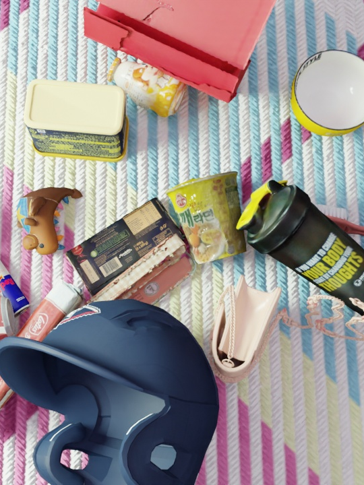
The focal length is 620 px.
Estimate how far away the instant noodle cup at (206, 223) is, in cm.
82.5
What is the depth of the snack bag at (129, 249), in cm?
85.2
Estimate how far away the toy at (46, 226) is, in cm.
85.3
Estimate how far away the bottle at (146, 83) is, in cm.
87.1
